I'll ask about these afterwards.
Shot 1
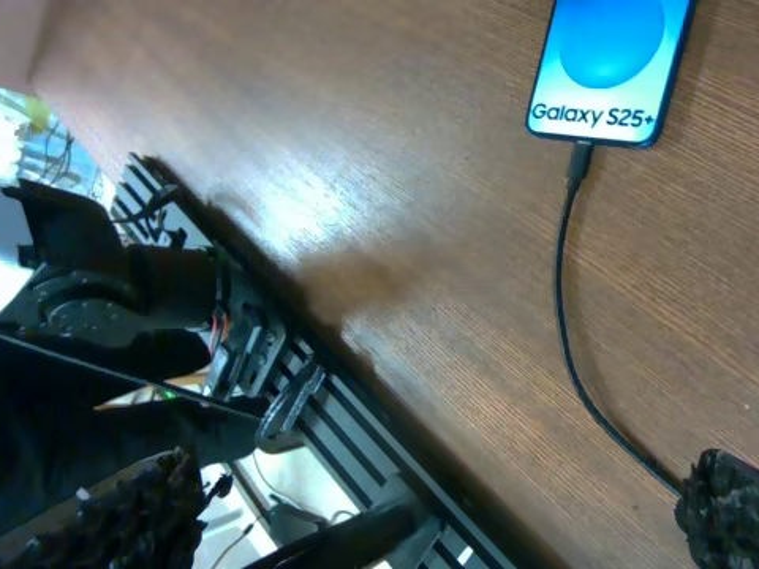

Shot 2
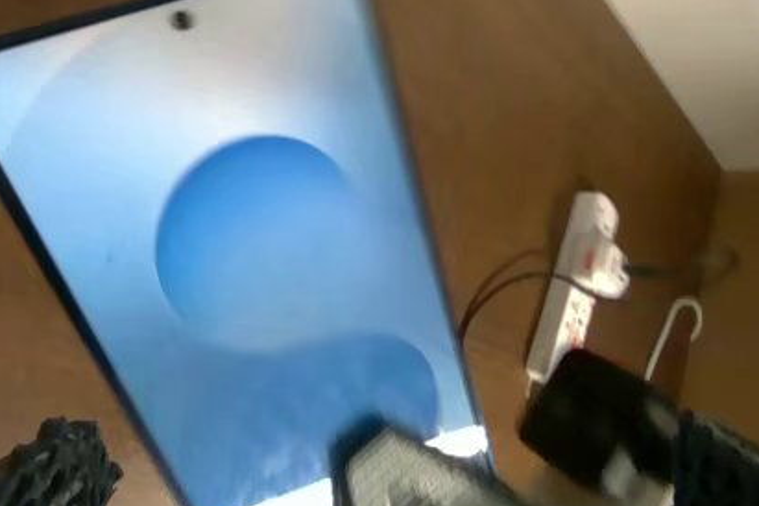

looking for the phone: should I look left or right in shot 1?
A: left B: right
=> B
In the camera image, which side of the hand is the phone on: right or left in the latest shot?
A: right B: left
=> B
